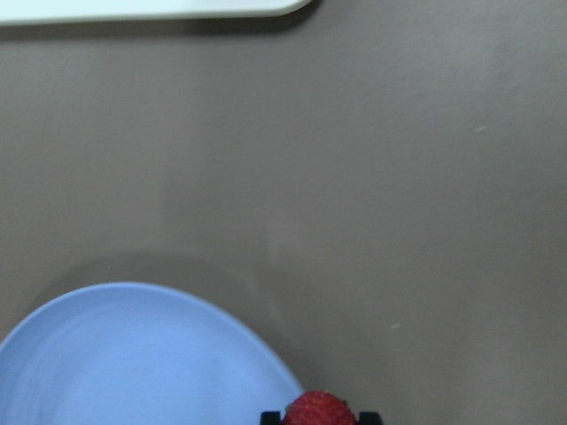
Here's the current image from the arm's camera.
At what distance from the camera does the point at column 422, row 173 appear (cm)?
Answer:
22
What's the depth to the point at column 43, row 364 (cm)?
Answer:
26
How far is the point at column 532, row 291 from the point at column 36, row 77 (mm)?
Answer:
330
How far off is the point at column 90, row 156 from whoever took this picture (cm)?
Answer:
27
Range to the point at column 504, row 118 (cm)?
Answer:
21
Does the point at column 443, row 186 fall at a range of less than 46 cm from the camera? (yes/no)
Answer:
Yes
